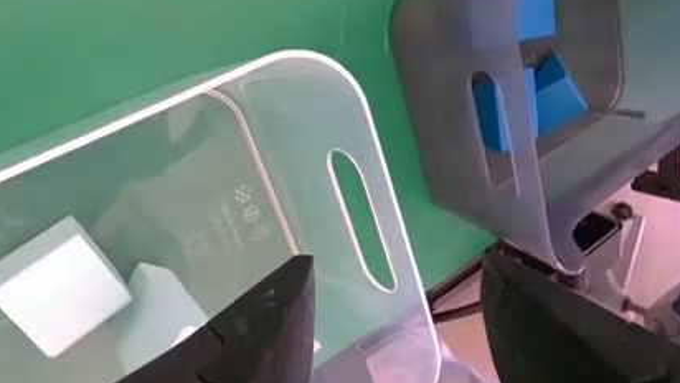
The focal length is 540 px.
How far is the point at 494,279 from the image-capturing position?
92 mm

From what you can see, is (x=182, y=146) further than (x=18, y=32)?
Yes

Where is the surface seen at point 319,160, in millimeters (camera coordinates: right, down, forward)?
(-7, -11, 195)

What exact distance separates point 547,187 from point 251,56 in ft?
0.60

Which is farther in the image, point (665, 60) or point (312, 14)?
point (665, 60)

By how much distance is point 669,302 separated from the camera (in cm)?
126.0

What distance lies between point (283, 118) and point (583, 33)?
0.22 meters

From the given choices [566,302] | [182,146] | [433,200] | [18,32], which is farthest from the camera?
[433,200]

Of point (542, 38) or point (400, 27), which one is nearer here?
point (400, 27)

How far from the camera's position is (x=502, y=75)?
0.639 ft

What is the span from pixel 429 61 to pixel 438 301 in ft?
0.48

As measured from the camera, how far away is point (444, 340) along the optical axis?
1.049 feet

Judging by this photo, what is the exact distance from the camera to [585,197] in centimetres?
28.3

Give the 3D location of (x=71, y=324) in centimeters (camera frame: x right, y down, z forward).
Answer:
(-8.6, 4.3, 17.2)

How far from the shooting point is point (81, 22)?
7.19 inches

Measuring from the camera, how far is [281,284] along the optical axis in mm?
88

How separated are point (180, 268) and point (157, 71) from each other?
0.08 metres

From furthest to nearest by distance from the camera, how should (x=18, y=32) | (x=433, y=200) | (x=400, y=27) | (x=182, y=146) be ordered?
(x=433, y=200)
(x=400, y=27)
(x=182, y=146)
(x=18, y=32)

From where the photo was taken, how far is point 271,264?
24.4 cm

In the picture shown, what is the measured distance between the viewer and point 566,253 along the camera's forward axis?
0.753 ft

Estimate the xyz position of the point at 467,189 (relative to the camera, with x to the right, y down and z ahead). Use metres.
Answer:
(0.059, -0.001, 0.248)

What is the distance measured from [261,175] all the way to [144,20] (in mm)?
77

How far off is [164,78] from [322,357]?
15.3 centimetres
